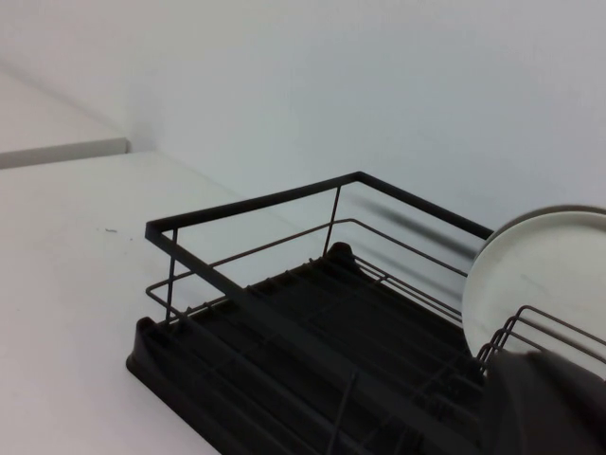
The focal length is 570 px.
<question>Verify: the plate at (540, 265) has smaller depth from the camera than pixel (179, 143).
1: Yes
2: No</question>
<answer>1</answer>
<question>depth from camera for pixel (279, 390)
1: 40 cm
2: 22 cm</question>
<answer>1</answer>
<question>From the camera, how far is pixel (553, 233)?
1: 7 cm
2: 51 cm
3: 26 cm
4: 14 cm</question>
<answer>2</answer>
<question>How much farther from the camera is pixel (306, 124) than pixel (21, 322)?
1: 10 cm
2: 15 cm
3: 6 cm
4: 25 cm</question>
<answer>4</answer>
